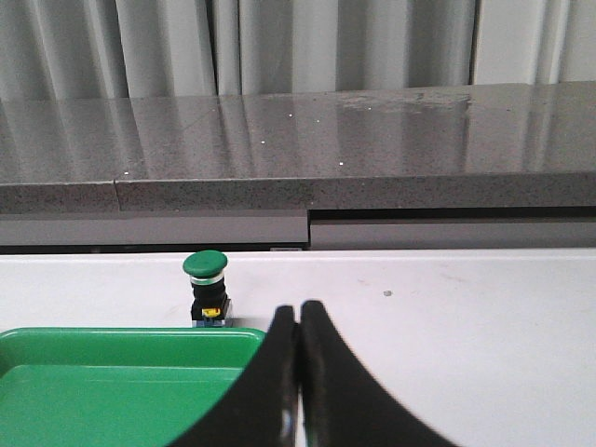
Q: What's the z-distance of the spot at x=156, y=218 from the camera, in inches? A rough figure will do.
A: 22 in
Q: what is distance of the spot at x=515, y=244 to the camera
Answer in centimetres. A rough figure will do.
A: 55 cm
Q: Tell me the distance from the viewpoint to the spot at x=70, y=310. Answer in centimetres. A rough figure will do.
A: 47 cm
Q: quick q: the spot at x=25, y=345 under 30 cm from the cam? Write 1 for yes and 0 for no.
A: 0
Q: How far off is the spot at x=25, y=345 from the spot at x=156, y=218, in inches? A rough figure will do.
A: 8 in
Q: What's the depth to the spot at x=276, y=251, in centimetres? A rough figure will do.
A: 57 cm
